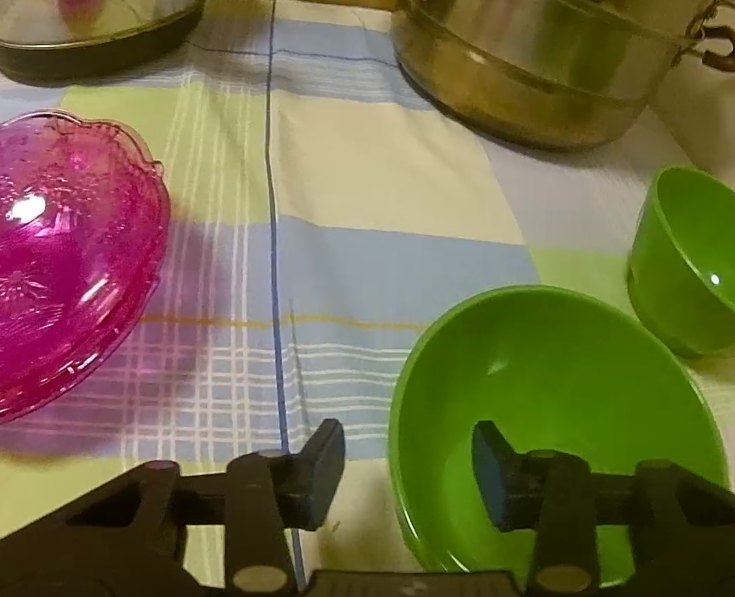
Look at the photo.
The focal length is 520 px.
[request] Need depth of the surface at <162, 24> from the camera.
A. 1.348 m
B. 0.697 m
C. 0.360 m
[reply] C
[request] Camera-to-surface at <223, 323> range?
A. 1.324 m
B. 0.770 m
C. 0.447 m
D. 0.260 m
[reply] D
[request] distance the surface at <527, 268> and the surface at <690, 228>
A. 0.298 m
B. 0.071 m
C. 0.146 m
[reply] C
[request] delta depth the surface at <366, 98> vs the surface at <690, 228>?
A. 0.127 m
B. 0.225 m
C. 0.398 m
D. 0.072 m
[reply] D
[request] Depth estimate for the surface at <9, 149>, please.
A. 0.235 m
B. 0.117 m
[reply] A
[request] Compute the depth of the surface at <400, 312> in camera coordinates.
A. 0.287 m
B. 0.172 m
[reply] A
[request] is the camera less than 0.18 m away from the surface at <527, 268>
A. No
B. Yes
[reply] A
